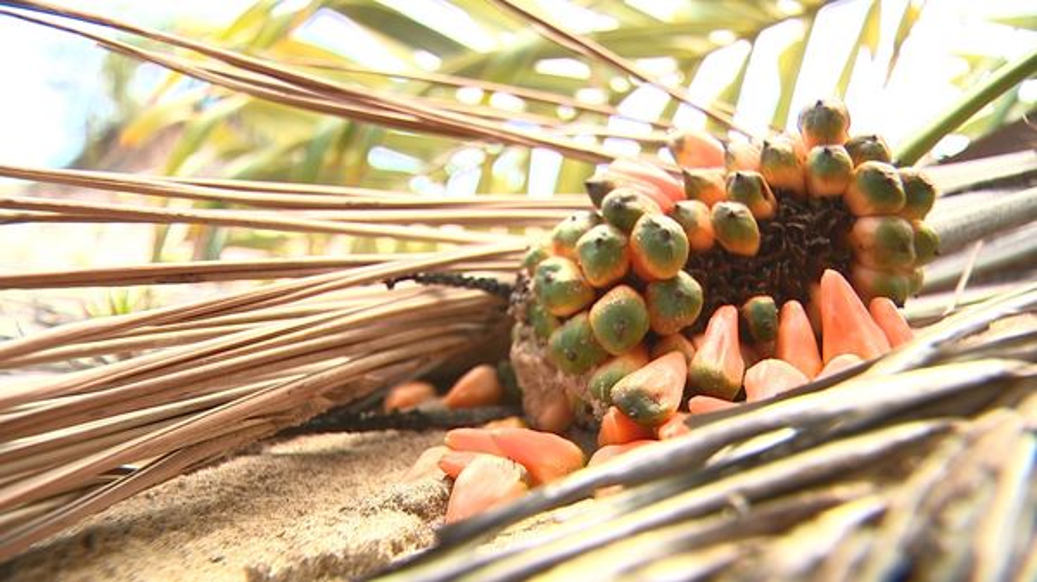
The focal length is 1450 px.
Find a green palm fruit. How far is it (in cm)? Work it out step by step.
Pixel: (619, 320)
Edges: (614, 354), (624, 285)
Size in the image = √((624 − 614)² + (354 − 285)²) = 70 px
Actual size ≈ 1.5 cm
Distance from the camera = focal length × actual size ÷ size in the image = 1450 × 1.5 ÷ 70 = 31.1 cm
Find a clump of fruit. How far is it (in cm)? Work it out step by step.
Pixel: (725, 273)
Edges: (514, 353), (935, 190)
Size in the image = √((935 − 514)² + (353 − 190)²) = 451 px
Actual size ≈ 9.8 cm
Distance from the camera = focal length × actual size ÷ size in the image = 1450 × 9.8 ÷ 451 = 31.5 cm
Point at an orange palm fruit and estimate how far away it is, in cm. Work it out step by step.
Pixel: (522, 449)
Edges: (446, 432), (583, 463)
Size in the image = √((583 − 446)² + (463 − 432)²) = 140 px
Actual size ≈ 3.0 cm
Distance from the camera = focal length × actual size ÷ size in the image = 1450 × 3.0 ÷ 140 = 31.1 cm
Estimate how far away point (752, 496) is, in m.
0.221
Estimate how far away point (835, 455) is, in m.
0.225
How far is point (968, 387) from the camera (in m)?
0.231
